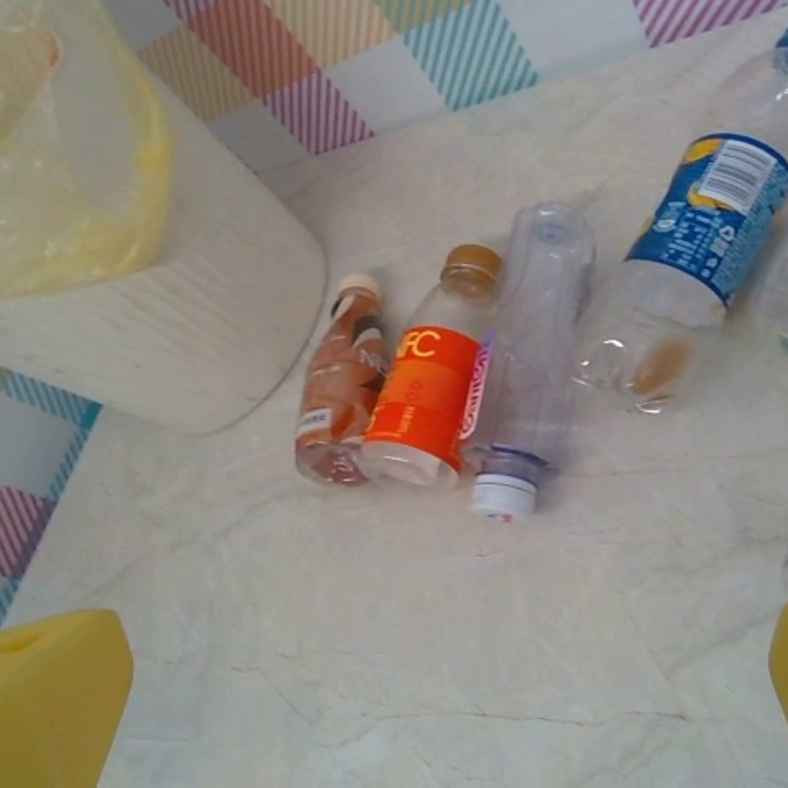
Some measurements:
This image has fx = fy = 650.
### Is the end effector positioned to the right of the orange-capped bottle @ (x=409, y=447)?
yes

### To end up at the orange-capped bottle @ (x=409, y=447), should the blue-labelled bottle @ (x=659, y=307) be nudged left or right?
left

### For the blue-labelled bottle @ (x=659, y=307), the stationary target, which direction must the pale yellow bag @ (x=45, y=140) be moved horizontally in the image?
right

